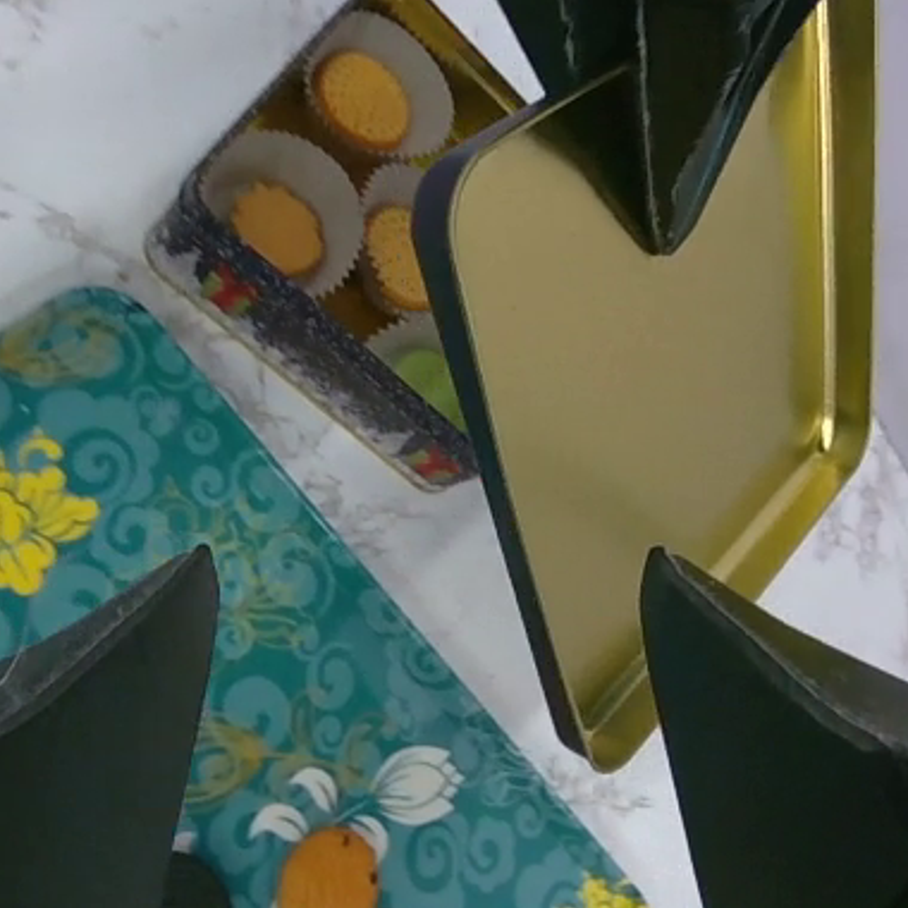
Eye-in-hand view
Input: If this photo were mirrored left-to-right, would the orange round cookie at <362, 99> then appear to the right of the lid at <670, 402>?
Output: yes
Input: If a cord tied at the lens exactly reached the lid at <670, 402>, would it be too short for the orange round cookie at <362, 99>?
Output: yes
Input: To wedge a folded napkin into the gap between the orange round cookie at <362, 99> and the lid at <670, 402>, which side of the lid at <670, 402> should it go against, from the camera's view: left or right?
Output: left
Input: Does the orange round cookie at <362, 99> fail to be farther from the camera than the lid at <670, 402>?
Output: no
